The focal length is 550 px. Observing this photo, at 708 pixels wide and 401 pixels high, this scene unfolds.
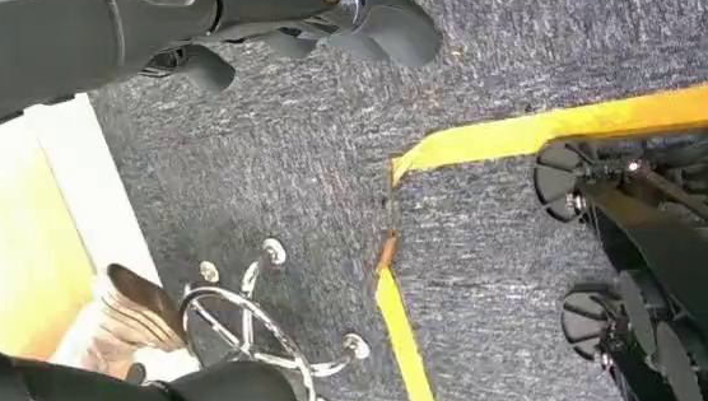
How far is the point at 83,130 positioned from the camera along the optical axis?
3.318 feet

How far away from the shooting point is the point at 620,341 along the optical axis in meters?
0.606

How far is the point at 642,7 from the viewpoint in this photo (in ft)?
1.704

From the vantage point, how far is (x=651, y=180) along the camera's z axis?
1.628 ft

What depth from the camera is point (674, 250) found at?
1.205 ft

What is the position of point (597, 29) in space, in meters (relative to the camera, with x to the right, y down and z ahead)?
(0.233, -0.164, 0.545)

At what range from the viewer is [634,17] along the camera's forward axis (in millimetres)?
526

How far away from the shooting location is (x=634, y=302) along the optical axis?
37.5 centimetres

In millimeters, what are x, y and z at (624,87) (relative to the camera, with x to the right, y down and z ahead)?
(262, -111, 555)

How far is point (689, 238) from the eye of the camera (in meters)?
0.375

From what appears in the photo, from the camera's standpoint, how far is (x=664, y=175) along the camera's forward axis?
54.6cm
